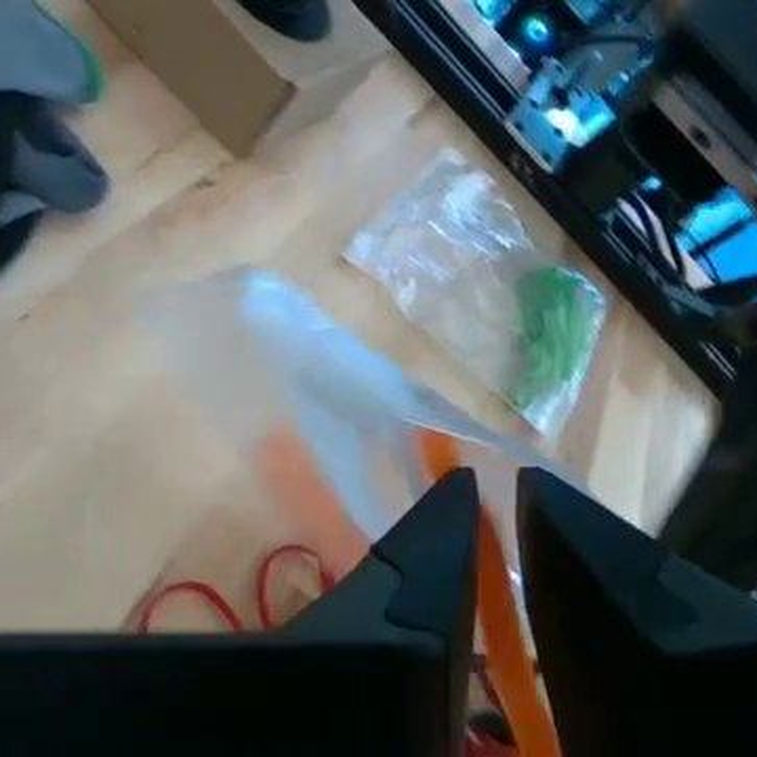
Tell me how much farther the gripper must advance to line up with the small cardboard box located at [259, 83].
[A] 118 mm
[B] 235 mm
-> B
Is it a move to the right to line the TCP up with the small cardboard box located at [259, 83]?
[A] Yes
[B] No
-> B
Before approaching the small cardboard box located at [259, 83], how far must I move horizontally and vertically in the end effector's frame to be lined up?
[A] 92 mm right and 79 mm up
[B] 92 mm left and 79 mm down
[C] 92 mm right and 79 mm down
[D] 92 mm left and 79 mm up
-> D
